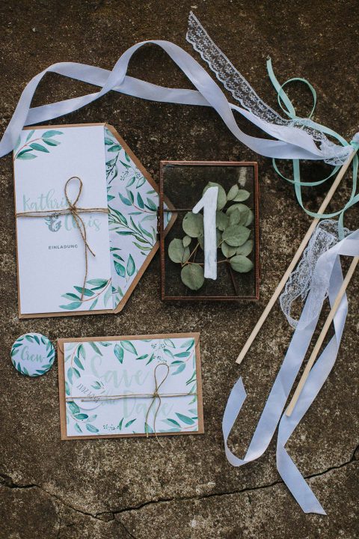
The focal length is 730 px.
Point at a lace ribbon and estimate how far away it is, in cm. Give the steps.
Pixel: (307, 272)
Opposite edges: (289, 323), (330, 220)
Span in pixels = sqrt((330 - 289)**2 + (323 - 220)**2) = 111 px
Actual span ~ 12.8 cm
Distance from the camera = focal length * actual span / span in pixels = 730 * 12.8 / 111 = 84.2 cm
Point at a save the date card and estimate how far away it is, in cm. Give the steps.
Pixel: (131, 385)
Opposite edges: (59, 388), (201, 384)
Span in pixels = sqrt((201 - 59)**2 + (388 - 384)**2) = 142 px
Actual span ~ 16.3 cm
Distance from the camera = focal length * actual span / span in pixels = 730 * 16.3 / 142 = 83.8 cm
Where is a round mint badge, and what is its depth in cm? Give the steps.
Pixel: (32, 354)
Opposite edges: (12, 346), (52, 363)
Span in pixels = sqrt((52 - 12)**2 + (363 - 346)**2) = 43 px
Actual span ~ 5.0 cm
Distance from the camera = focal length * actual span / span in pixels = 730 * 5.0 / 43 = 84.9 cm
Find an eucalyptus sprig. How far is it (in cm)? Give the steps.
Pixel: (226, 236)
Opposite edges: (181, 278), (249, 193)
Span in pixels = sqrt((249 - 181)**2 + (278 - 193)**2) = 109 px
Actual span ~ 12.1 cm
Distance from the camera = focal length * actual span / span in pixels = 730 * 12.1 / 109 = 81.0 cm
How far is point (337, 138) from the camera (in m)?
0.839
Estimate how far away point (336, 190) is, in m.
0.854
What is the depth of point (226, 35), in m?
0.850
